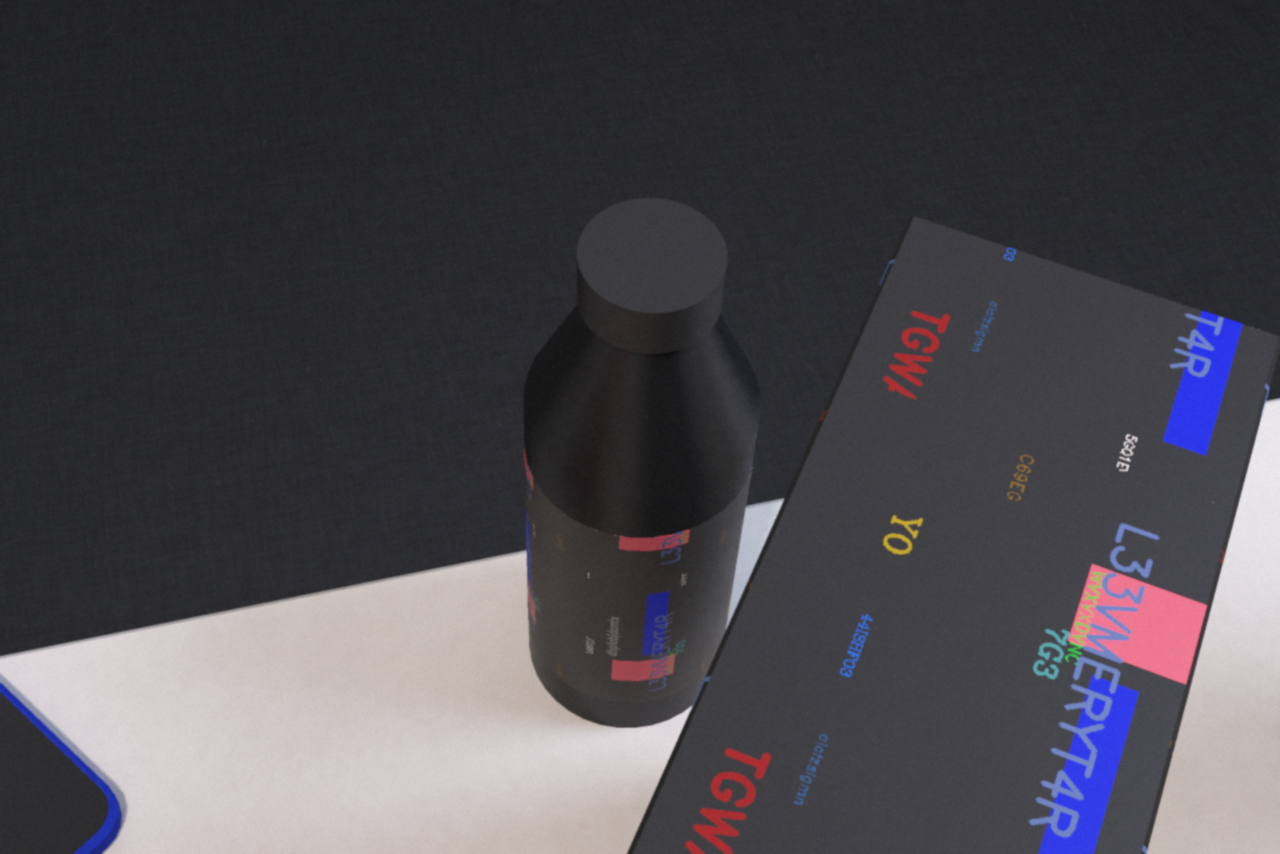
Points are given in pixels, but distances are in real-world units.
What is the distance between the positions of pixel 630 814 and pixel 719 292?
163 mm

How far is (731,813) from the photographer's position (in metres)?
0.231

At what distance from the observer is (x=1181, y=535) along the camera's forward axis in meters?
0.259

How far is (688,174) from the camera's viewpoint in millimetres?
1471

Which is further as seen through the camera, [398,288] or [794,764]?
[398,288]

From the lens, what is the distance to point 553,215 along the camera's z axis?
1.439 m

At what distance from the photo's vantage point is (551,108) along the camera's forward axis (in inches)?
59.37

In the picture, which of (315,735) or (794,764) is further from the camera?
(315,735)

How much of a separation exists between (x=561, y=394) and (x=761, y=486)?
926 mm

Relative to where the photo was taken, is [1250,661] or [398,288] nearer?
[1250,661]

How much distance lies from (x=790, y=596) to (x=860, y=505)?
0.74 inches

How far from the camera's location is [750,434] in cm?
38.9

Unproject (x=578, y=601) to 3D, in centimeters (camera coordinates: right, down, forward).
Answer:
(-1.5, 4.1, 42.3)

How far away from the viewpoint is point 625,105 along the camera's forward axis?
1.513 meters

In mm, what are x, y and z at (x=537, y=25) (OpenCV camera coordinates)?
(-90, -351, 1566)

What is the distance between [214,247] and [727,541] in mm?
1066

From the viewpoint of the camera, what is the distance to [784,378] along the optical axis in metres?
1.354
